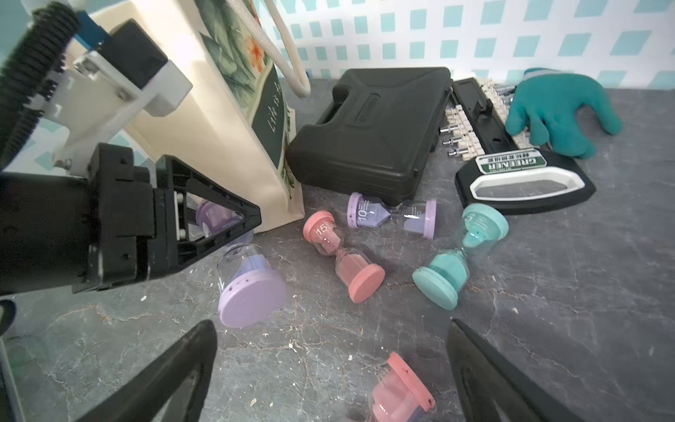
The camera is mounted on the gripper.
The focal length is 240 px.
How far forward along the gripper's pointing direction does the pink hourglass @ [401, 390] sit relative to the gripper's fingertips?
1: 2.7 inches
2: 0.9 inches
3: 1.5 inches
3: 1.5 inches
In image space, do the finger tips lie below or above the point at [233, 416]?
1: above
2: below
1: above
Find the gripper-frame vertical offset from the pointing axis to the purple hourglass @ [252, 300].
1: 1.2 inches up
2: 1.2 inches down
2: 1.2 inches down
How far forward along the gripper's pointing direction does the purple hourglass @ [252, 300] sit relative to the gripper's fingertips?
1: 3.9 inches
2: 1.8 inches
2: 1.8 inches
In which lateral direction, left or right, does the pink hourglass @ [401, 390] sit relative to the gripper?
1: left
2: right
2: right
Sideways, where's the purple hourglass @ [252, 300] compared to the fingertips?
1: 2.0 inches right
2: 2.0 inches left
2: 2.0 inches left
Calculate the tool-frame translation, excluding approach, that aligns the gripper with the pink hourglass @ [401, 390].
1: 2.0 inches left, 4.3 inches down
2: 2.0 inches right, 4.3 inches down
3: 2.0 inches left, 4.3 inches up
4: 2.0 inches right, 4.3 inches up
2: 2.0 inches right, 4.3 inches down
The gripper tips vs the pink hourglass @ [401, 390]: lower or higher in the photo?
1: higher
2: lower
1: higher
